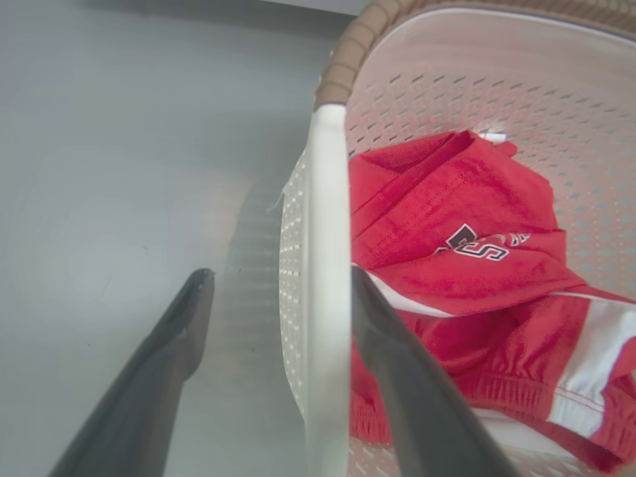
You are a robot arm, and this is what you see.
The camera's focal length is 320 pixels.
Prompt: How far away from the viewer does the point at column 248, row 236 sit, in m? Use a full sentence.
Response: From the viewpoint of this photo, the point at column 248, row 236 is 0.237 m away.

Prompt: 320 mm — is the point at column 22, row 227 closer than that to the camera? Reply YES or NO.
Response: YES.

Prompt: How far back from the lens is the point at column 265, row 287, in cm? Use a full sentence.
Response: The point at column 265, row 287 appears at a camera distance of 23.9 cm.

